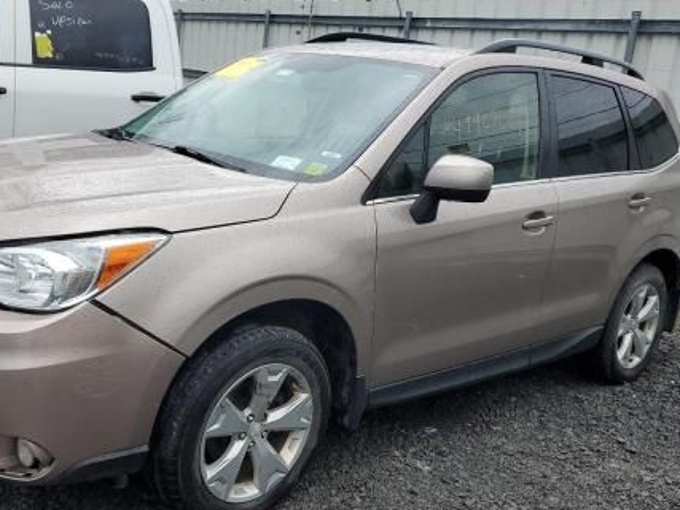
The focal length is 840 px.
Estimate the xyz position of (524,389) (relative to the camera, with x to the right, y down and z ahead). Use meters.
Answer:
(1.03, 0.75, 4.77)

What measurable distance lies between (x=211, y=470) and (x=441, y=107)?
1752mm

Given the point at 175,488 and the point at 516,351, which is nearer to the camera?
the point at 175,488

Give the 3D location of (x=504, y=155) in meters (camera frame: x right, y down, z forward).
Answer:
(0.74, -0.45, 3.91)

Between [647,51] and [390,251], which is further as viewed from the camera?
[647,51]

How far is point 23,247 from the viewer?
251 cm

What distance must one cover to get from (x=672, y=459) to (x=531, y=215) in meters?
1.39

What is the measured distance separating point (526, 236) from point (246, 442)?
1.68m

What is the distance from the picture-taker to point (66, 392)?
2440mm

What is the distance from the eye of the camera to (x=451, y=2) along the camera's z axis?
946cm

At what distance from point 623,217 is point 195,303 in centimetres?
269

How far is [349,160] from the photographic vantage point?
129 inches

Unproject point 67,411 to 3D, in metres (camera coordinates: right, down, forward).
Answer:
(-0.81, 0.47, 2.46)

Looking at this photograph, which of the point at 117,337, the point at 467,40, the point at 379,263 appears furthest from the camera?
the point at 467,40

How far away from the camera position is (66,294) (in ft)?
8.12

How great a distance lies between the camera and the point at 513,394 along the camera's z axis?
4674 mm

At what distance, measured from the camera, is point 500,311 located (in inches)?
152

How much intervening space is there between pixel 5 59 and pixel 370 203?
3483 mm

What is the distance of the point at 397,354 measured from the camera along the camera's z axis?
136 inches

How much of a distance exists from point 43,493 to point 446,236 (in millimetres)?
1866

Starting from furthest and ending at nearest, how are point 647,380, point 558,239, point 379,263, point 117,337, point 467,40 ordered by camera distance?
point 467,40, point 647,380, point 558,239, point 379,263, point 117,337

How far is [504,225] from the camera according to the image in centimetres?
377

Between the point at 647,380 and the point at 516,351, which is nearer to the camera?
the point at 516,351
